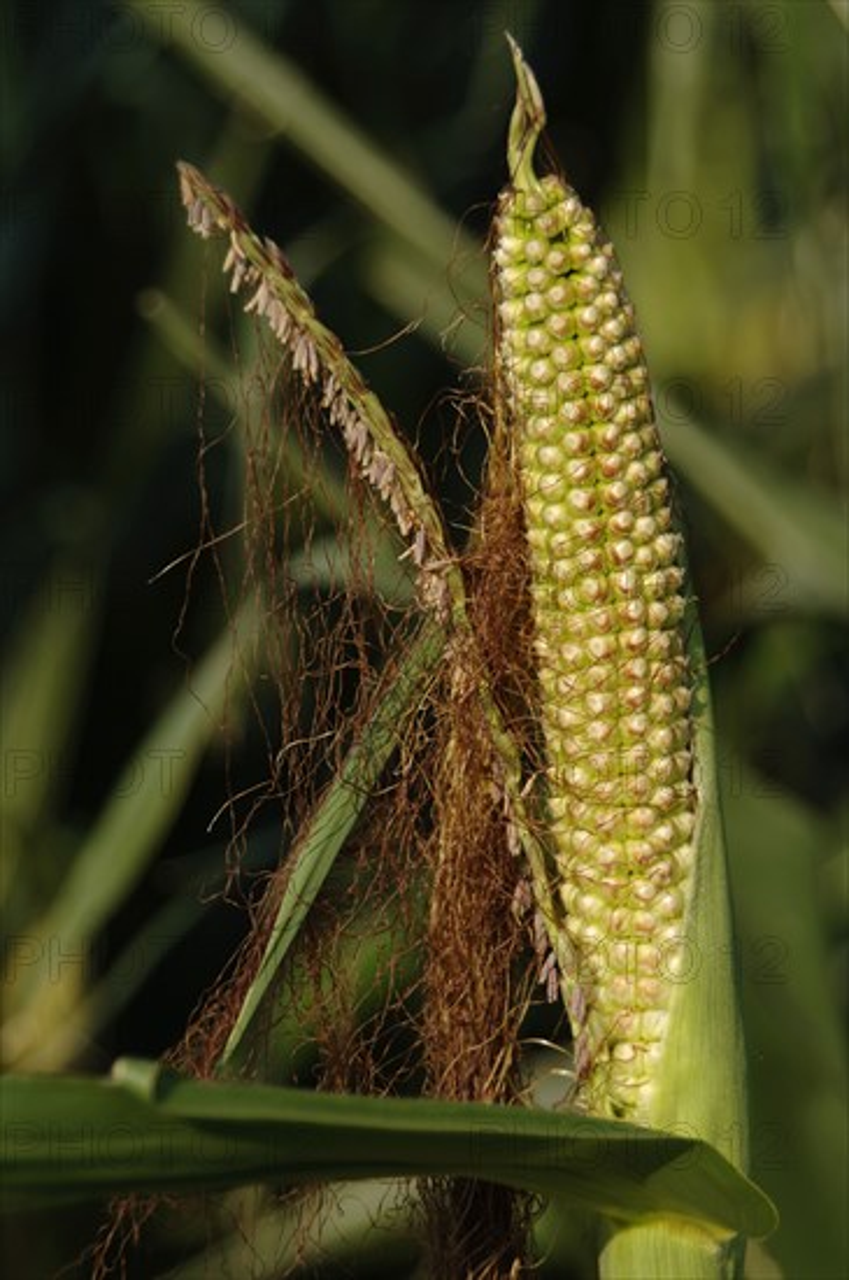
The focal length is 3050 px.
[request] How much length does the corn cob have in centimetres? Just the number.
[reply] 19.3
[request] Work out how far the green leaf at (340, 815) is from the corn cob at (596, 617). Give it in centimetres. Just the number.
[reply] 6.4
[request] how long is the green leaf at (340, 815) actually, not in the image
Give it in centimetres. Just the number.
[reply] 9.2
